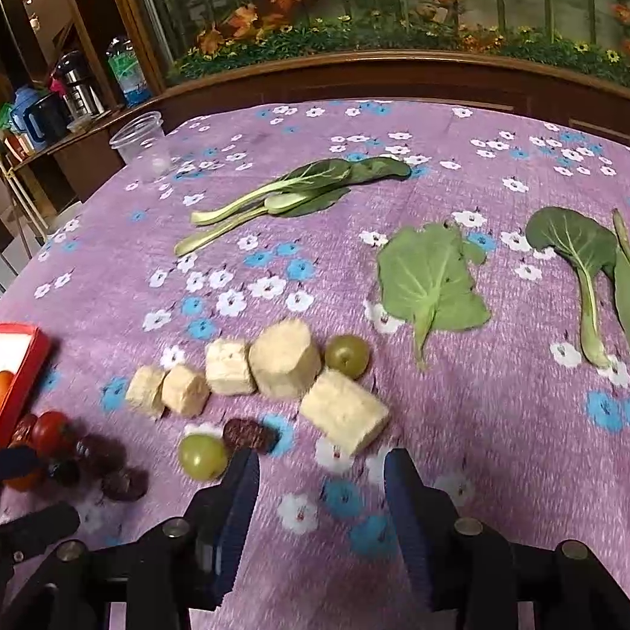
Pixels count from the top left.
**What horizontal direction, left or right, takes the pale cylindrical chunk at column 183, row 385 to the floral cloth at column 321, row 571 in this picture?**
right

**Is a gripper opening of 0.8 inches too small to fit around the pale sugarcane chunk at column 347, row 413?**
yep

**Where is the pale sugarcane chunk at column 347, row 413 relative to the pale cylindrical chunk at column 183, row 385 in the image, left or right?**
right

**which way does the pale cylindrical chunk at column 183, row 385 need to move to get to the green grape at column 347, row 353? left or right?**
right

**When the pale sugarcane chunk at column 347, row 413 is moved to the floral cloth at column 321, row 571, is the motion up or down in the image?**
down

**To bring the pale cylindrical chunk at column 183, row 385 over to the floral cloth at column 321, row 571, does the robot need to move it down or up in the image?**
down

